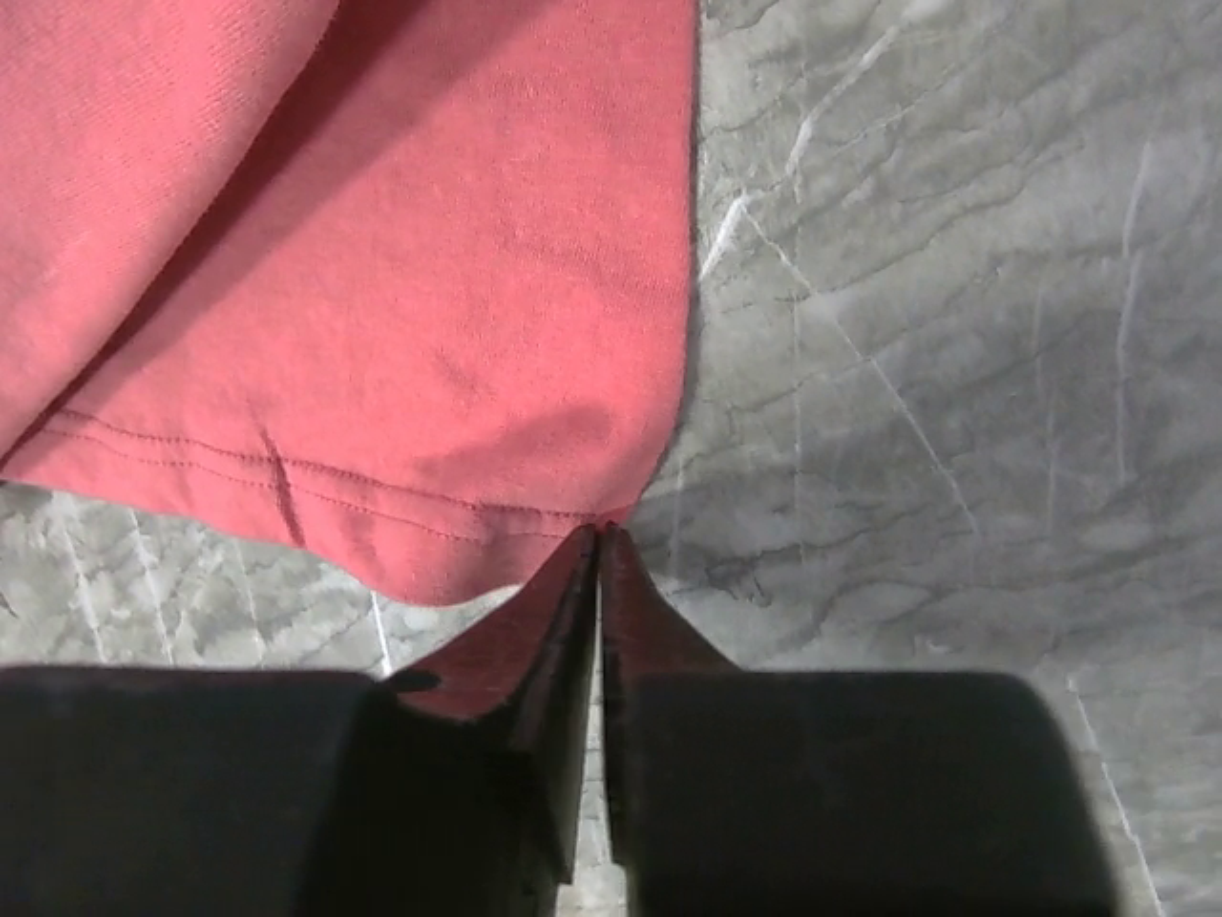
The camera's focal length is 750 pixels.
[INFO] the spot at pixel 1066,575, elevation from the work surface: 0.0 cm
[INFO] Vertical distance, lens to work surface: 12.7 cm
